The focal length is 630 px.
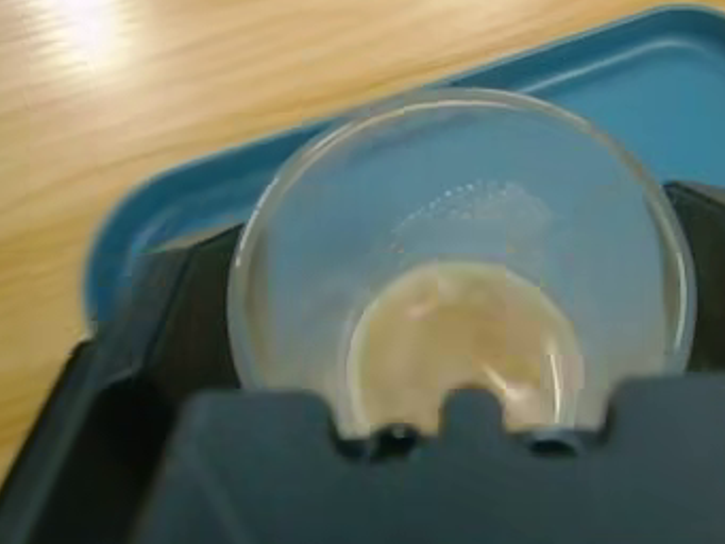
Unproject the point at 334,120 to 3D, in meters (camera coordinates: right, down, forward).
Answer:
(-0.009, -0.052, 0.217)

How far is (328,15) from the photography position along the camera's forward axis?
0.768 ft

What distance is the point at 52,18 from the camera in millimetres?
243

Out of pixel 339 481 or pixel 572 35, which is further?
pixel 572 35

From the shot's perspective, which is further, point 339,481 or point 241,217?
point 241,217

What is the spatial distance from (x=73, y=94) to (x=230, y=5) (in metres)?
0.063

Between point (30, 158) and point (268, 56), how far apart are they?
0.086 m

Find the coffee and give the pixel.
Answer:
(443,338)

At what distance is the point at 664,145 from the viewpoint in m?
0.206

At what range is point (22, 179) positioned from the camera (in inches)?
8.86

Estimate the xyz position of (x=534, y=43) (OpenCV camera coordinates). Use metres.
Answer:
(0.063, -0.084, 0.224)

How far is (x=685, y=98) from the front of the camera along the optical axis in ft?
0.690

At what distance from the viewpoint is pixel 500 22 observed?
0.228 meters

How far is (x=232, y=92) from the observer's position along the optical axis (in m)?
0.228

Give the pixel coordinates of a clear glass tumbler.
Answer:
(460, 262)

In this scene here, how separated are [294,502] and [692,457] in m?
0.032

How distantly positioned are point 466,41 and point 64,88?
142mm

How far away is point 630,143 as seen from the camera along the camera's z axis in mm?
208

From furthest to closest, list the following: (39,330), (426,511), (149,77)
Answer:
(149,77)
(39,330)
(426,511)
